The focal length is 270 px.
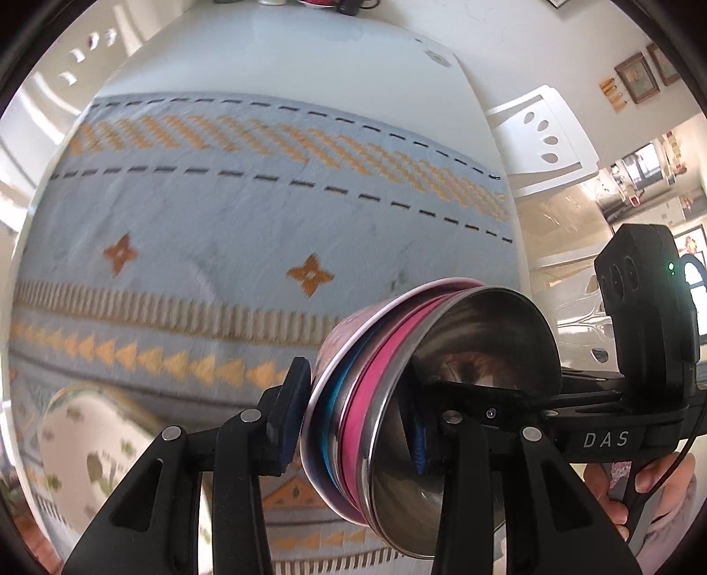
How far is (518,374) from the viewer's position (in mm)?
136

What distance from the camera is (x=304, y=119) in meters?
0.31

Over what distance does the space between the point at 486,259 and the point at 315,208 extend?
252 millimetres

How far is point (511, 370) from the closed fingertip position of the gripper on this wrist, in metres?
0.10

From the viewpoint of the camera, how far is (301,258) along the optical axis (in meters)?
0.26

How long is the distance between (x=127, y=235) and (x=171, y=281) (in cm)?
7.7

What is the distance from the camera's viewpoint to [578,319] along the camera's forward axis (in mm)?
514

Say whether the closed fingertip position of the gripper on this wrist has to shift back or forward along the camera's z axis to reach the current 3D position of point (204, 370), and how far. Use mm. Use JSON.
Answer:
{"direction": "forward", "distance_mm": 79}

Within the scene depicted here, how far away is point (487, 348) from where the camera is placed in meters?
0.14

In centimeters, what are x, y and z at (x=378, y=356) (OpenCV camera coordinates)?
(0.9, 2.3, 9.4)

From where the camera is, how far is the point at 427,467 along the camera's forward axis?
0.211 ft

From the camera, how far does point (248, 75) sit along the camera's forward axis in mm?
294

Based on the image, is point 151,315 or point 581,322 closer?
point 151,315

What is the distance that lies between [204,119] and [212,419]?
0.34 metres

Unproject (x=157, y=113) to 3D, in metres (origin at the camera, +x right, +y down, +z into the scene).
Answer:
(-0.260, -0.240, 0.233)

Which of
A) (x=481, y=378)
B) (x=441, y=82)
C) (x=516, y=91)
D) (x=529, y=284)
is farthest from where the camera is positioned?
(x=516, y=91)

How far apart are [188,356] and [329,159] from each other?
268mm

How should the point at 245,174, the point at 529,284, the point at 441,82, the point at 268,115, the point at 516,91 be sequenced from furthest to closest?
the point at 516,91 > the point at 441,82 > the point at 529,284 > the point at 268,115 > the point at 245,174

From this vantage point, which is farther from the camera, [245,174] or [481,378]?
[245,174]

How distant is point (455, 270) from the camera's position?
331 millimetres

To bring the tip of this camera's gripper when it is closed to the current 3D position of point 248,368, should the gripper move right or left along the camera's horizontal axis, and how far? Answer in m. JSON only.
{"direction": "left", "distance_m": 0.091}

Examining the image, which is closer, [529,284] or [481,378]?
[481,378]

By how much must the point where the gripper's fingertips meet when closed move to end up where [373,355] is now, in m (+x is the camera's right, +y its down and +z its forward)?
(0.008, -0.013, -0.037)

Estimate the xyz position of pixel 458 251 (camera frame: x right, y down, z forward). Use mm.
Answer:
(143, -56, 341)

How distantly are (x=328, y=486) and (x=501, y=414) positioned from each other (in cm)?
8.4

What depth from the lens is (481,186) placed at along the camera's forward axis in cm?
40.0

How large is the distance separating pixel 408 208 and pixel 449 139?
0.692ft
